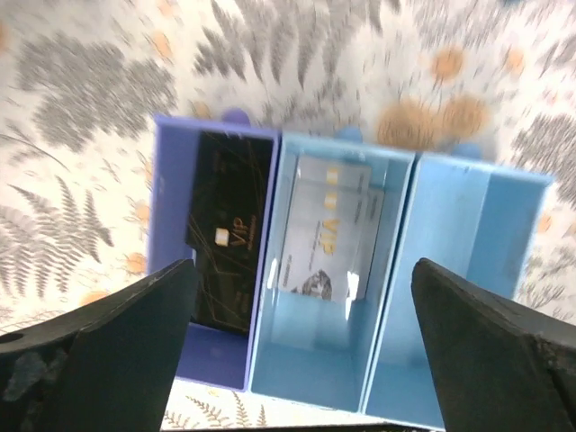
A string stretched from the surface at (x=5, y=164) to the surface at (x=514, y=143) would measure 40.1 centimeters.
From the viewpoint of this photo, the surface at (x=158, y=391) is 11.5 centimeters away.
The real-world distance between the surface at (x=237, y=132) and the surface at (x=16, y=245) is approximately 24.7 centimeters.
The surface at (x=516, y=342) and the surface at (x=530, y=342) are 0.4 centimeters apart.
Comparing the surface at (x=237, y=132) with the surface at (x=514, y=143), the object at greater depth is the surface at (x=514, y=143).
